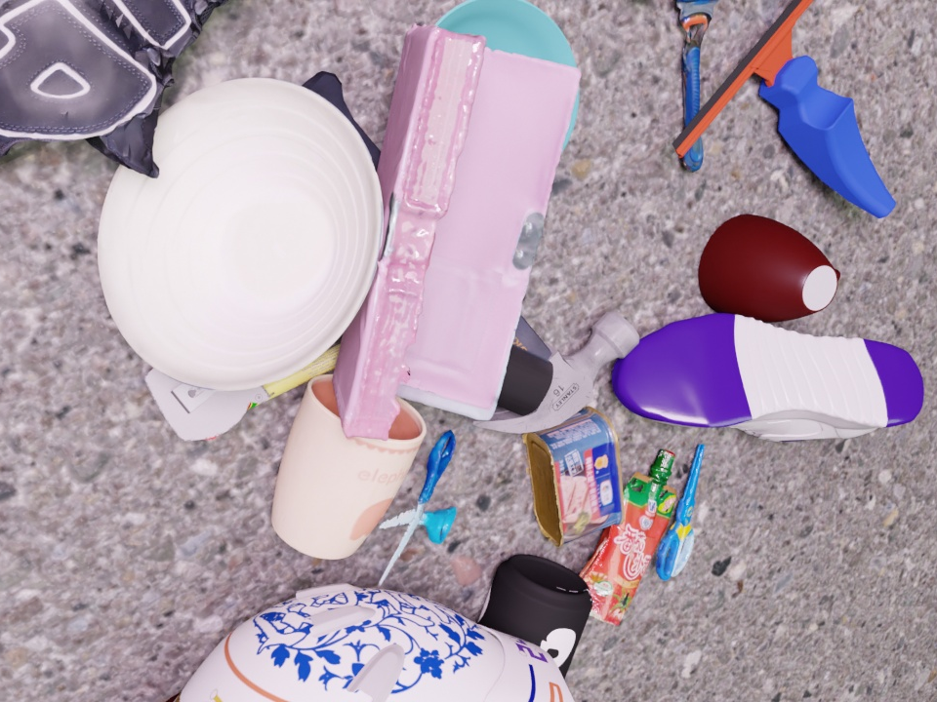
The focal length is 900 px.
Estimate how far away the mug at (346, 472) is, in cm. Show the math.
Opposite edges: (399, 399), (344, 558)
Physical size across the view ~ 11.4 cm
Size in pixels = sqrt((399 - 344)**2 + (558 - 399)**2) = 168 px
Distance = focal length * physical size / size in pixels = 900 * 11.4 / 168 = 61.1 cm
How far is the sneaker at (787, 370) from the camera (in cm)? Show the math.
Opposite edges: (620, 360), (920, 411)
Physical size across the view ~ 25.4 cm
Size in pixels = sqrt((920 - 620)**2 + (411 - 360)**2) = 304 px
Distance = focal length * physical size / size in pixels = 900 * 25.4 / 304 = 75.2 cm
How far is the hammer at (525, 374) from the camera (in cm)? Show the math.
Opposite edges: (309, 79), (562, 423)
Physical size across the view ~ 29.6 cm
Size in pixels = sqrt((562 - 309)**2 + (423 - 79)**2) = 427 px
Distance = focal length * physical size / size in pixels = 900 * 29.6 / 427 = 62.4 cm
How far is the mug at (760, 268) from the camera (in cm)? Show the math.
Opposite edges: (697, 273), (840, 274)
Physical size across the view ~ 11.5 cm
Size in pixels = sqrt((840 - 697)**2 + (274 - 273)**2) = 143 px
Distance = focal length * physical size / size in pixels = 900 * 11.5 / 143 = 72.4 cm
